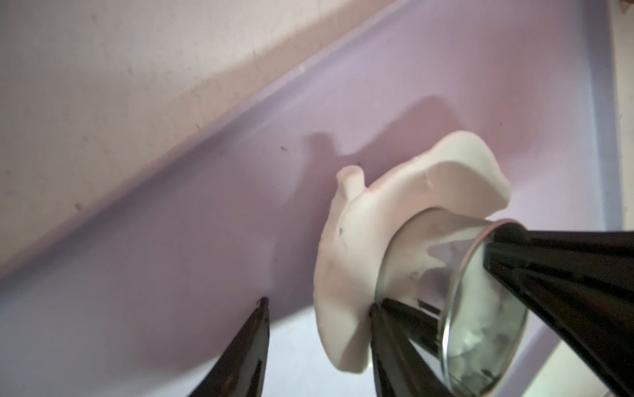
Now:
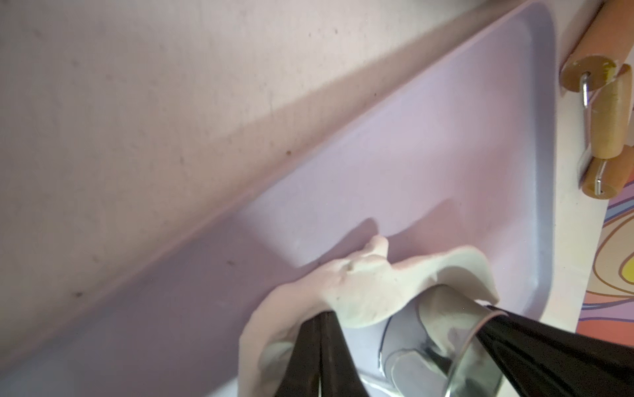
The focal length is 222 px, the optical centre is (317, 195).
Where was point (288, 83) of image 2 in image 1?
out of view
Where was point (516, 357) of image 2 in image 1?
moved
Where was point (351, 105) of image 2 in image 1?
[393, 13]
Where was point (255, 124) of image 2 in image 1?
[315, 28]
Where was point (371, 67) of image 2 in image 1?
out of view
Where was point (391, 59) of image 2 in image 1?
out of view
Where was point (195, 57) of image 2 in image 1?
out of view
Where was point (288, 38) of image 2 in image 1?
out of view
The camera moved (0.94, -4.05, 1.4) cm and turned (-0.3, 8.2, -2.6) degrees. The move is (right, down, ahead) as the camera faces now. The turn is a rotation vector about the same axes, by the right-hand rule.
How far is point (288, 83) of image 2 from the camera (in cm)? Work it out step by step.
In image 1: out of view, so can't triangulate
Depth ~ 7.3 cm
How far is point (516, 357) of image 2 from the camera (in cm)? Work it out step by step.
In image 1: it moved, so can't triangulate
Depth ~ 10.9 cm
